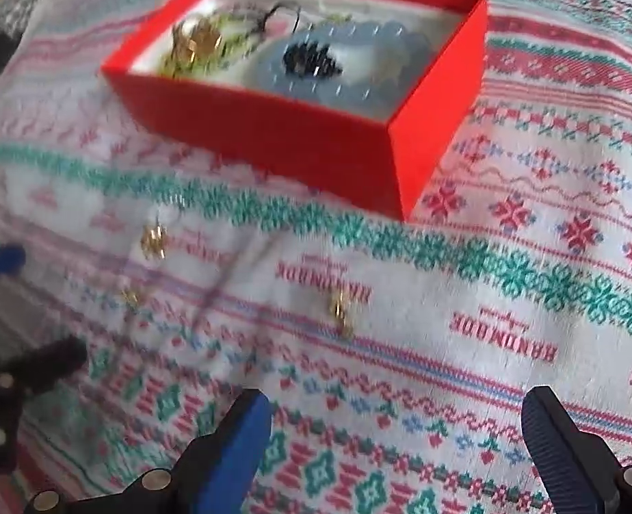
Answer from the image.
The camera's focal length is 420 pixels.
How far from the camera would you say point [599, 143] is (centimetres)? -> Approx. 15 centimetres.
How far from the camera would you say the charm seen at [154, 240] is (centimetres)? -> Approx. 20 centimetres.
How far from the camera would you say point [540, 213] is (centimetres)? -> Approx. 15 centimetres.
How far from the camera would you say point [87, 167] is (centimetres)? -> Approx. 23 centimetres.
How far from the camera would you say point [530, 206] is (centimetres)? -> Approx. 15 centimetres.
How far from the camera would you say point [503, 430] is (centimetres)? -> Approx. 12 centimetres.
